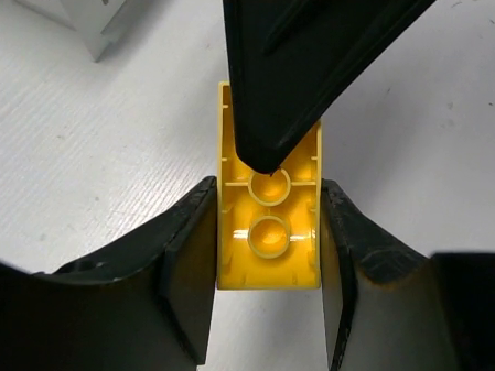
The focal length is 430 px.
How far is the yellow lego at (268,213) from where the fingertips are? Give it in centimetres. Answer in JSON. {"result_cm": 1.3}
